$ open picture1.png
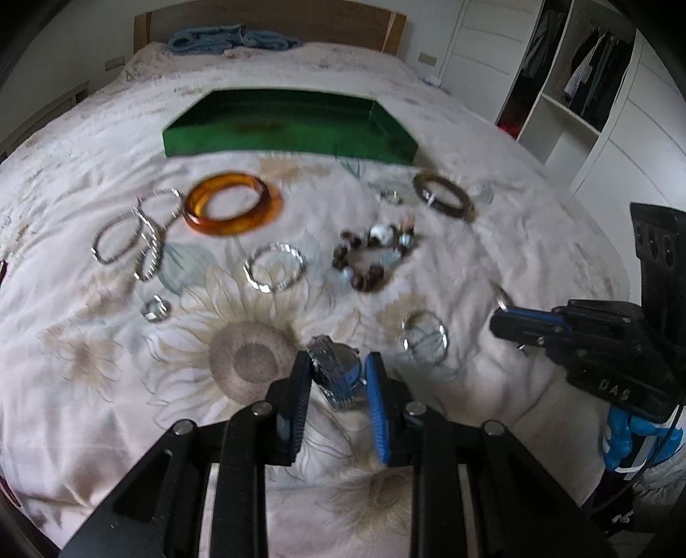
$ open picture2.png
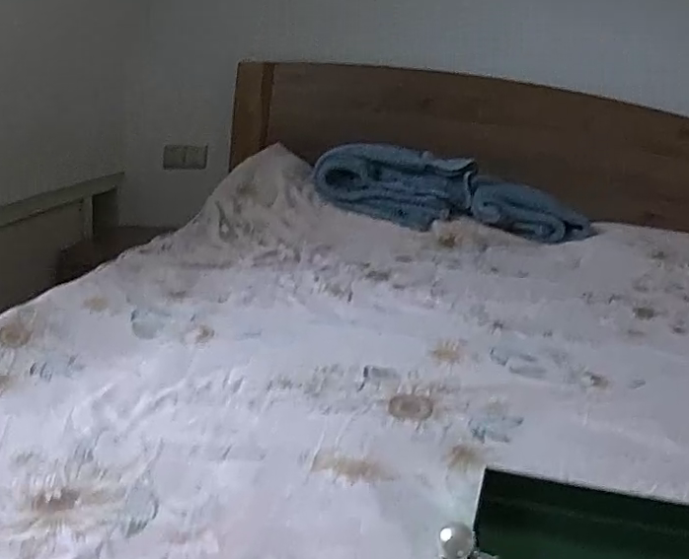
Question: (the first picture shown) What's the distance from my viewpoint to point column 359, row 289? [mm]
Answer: 172 mm

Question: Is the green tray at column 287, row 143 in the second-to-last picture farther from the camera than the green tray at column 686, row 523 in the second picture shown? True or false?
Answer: False

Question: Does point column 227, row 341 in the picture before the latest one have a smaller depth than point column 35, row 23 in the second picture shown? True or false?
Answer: True

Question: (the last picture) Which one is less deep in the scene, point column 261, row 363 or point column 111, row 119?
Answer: Point column 261, row 363

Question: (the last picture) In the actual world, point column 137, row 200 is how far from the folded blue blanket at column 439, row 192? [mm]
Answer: 1172 mm

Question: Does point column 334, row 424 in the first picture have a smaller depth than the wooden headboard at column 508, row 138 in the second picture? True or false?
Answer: True

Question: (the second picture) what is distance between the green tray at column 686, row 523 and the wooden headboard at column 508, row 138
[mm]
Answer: 1537 mm

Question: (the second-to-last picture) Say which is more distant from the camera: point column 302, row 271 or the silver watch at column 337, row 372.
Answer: Point column 302, row 271

